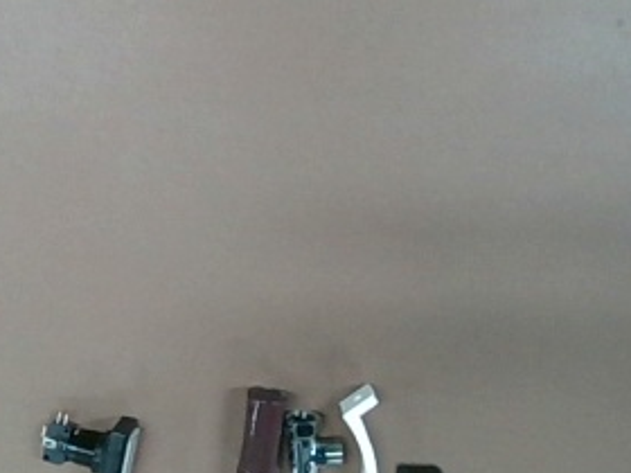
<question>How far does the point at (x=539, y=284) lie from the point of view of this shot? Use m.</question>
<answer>about 0.646 meters</answer>
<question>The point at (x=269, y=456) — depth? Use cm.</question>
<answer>about 60.8 centimeters</answer>
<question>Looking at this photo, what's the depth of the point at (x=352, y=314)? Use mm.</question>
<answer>about 629 millimeters</answer>
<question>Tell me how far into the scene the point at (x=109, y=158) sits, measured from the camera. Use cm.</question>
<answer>about 58.7 centimeters</answer>
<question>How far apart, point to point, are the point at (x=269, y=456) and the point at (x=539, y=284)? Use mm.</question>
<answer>about 225 millimeters</answer>
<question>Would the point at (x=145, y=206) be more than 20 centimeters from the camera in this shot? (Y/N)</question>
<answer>Y</answer>
